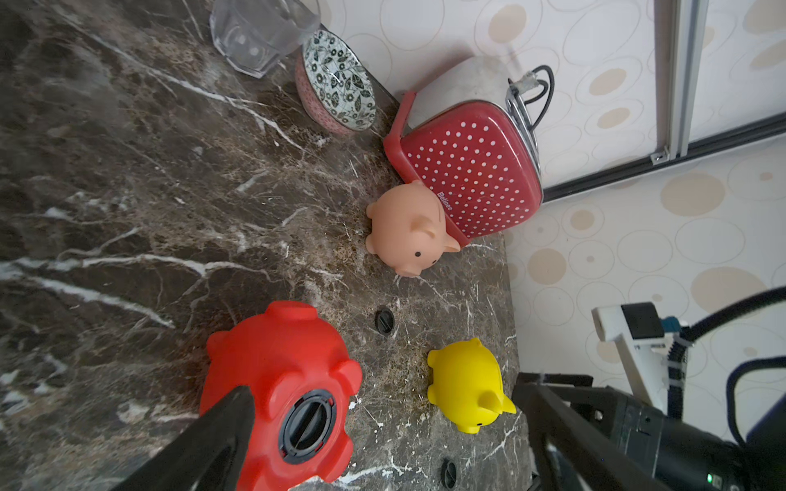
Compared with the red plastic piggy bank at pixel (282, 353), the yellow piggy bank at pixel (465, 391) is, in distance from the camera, farther.
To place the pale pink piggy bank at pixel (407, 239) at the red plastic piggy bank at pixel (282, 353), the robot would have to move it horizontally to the left in the image.
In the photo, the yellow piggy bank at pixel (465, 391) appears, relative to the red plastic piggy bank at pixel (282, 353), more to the right.
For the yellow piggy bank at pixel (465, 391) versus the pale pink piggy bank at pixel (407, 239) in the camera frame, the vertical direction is down.
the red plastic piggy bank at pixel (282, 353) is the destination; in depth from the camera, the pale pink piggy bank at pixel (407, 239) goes closer
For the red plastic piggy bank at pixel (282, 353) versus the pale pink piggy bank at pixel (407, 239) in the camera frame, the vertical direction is down.
